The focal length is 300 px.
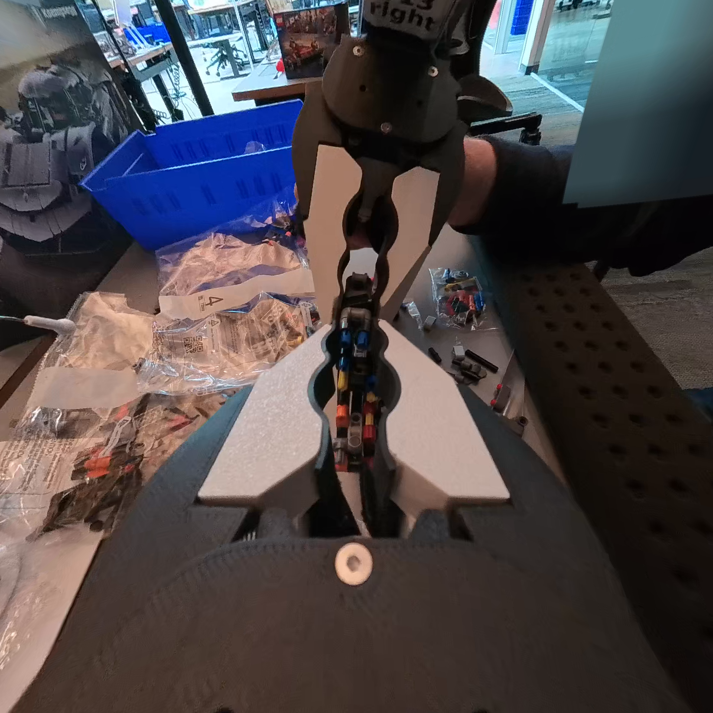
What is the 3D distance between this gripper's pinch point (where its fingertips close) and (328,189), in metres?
0.072

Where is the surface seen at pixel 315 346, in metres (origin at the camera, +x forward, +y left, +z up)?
(0.113, 0.015, 0.004)

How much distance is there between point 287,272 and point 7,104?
1.120ft

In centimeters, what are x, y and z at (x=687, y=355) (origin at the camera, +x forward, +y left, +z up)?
(103.4, -114.3, 0.2)

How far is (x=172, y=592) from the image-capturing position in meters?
0.046

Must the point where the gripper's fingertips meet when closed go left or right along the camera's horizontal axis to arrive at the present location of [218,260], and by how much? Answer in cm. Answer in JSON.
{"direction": "left", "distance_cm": 17.2}

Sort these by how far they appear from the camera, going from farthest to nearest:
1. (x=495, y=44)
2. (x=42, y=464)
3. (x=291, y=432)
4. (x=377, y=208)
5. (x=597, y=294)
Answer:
(x=495, y=44)
(x=597, y=294)
(x=42, y=464)
(x=377, y=208)
(x=291, y=432)

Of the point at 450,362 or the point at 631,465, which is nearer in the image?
the point at 631,465

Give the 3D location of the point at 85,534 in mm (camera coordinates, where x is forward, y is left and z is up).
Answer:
(212, 192, -126)

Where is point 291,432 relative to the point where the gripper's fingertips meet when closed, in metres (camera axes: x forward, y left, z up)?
(-0.074, 0.017, -0.035)

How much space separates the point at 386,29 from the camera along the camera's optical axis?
151mm

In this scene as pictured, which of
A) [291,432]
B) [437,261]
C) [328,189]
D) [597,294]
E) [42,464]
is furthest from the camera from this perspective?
[437,261]

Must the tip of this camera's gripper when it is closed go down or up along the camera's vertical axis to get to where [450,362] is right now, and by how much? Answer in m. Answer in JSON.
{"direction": "down", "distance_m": 0.021}

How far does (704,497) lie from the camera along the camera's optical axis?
171 millimetres

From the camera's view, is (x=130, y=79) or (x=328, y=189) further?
(x=130, y=79)

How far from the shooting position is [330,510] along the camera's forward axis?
8.01 inches

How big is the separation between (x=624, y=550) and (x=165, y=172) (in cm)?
54.4

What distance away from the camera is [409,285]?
16.2 cm

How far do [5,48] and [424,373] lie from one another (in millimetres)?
569

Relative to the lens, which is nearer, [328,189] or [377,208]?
[328,189]

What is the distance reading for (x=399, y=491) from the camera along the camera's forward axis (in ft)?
0.233

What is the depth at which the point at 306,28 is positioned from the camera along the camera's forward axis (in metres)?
1.167

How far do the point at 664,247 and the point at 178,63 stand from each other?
175.95 inches

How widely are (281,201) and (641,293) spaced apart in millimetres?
1525

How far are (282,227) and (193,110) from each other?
4.049 metres

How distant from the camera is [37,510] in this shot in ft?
0.701

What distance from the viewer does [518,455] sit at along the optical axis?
0.236 feet
